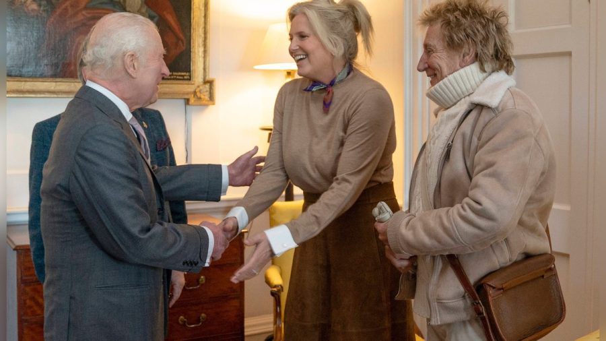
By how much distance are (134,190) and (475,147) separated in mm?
990

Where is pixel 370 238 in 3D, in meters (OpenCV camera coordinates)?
(0.28, 0.28, 2.52)

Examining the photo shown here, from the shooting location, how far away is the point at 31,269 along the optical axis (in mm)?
3104

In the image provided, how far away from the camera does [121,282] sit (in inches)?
73.9

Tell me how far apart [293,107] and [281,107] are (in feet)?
0.27

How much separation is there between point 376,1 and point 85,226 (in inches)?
116

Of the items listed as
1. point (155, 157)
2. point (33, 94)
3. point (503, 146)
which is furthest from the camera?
point (33, 94)

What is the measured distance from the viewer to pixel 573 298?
285 centimetres

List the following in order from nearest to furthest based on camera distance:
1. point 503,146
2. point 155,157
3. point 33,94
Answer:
point 503,146
point 155,157
point 33,94

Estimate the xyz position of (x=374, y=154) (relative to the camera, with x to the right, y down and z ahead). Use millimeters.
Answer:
(282, -62, 2418)

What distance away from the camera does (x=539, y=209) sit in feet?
5.95

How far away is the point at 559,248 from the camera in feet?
9.63

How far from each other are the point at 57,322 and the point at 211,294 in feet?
5.57

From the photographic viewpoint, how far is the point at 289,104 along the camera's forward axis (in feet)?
8.71

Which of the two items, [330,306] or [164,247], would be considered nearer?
[164,247]

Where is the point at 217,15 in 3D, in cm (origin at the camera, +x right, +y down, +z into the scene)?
(-57, -103, 409)

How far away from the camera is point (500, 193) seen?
1.62 metres

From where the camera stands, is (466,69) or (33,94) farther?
(33,94)

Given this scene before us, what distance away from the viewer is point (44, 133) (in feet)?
7.98

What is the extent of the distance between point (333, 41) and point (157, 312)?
126 centimetres

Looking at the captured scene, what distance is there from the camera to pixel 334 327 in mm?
2547

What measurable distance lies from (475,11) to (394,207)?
1.00m
